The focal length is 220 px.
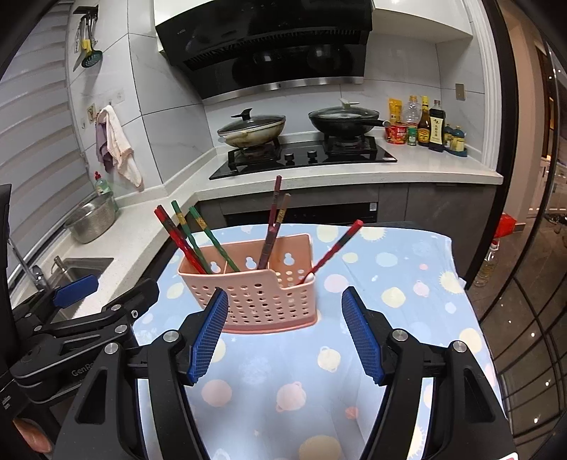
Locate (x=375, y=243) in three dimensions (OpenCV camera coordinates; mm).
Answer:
(206, 13, 474)

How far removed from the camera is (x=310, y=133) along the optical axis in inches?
44.60

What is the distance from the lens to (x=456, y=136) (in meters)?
0.749

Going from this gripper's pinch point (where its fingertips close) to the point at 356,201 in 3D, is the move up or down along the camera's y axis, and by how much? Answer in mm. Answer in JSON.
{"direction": "up", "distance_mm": 166}

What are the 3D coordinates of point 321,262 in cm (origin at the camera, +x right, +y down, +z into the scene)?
(4.5, 3.1, 27.2)

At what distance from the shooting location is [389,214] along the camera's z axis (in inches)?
30.40

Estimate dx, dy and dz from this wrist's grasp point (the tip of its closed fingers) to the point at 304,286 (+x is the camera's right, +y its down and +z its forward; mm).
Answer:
(25, 28, 156)

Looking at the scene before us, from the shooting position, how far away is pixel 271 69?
851 mm

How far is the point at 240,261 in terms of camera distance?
33.1 centimetres

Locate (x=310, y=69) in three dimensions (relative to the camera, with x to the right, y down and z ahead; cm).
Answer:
(12.7, -83.5, 84.5)

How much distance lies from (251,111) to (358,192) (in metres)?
0.804

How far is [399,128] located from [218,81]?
963 mm

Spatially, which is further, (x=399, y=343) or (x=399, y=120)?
(x=399, y=120)

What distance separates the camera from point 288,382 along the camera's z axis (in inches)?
10.43

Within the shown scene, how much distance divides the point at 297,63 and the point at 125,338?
3.847 feet

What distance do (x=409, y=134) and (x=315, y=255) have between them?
925 millimetres

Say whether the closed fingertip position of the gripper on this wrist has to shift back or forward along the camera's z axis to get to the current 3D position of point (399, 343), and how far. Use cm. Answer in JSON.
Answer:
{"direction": "back", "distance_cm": 6.1}

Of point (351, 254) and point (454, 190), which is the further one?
point (454, 190)

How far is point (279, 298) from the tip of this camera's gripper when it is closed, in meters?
0.171

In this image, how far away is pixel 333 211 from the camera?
31.08 inches

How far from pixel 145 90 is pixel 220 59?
413mm

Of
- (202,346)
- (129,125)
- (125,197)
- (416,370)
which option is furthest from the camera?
(125,197)

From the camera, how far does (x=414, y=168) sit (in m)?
0.667

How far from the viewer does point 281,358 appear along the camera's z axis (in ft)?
0.982

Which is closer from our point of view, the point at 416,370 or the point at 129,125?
the point at 416,370

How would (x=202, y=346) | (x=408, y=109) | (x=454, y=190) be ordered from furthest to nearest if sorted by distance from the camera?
(x=408, y=109)
(x=454, y=190)
(x=202, y=346)
